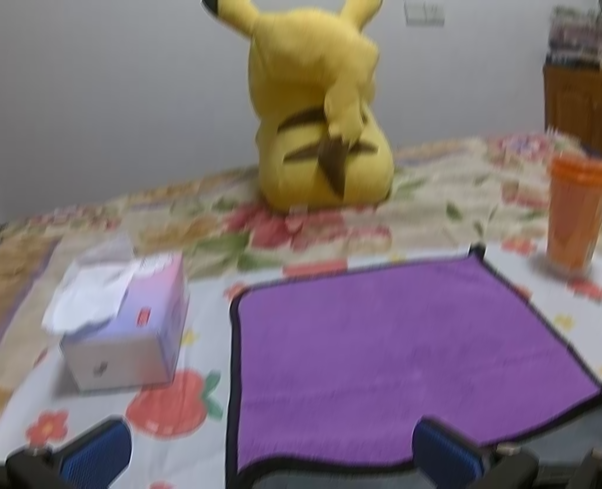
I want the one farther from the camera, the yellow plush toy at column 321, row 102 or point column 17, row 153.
point column 17, row 153

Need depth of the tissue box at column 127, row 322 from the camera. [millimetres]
337 mm

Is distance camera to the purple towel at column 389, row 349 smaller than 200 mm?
no

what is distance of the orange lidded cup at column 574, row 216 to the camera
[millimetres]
422 mm

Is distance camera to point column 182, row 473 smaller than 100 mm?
no

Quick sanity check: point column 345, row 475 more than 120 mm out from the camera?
yes

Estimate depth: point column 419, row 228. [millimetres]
645 mm

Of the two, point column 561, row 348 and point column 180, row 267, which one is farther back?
point column 180, row 267

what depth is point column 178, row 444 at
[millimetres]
284 mm

